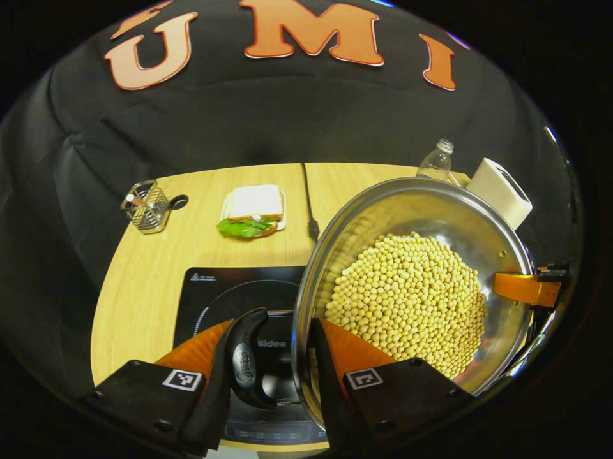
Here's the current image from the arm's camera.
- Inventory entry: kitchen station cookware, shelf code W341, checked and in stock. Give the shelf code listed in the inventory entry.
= W341
- Not the pixel distance, the real one: how far is the steel pot at (424,210) from the plate at (282,224)? (in inches) Number only.
= 11.0
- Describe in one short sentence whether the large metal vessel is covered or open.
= It is open, with no lid on it.
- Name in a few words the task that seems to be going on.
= Handling a pan of beans
- Judge whether the steel pot at (424,210) lies more than 4 in away from the camera.
= Yes
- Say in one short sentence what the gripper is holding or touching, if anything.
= The gripper is at the black handle of a metal pan.
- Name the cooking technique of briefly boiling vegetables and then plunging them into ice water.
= Blanching
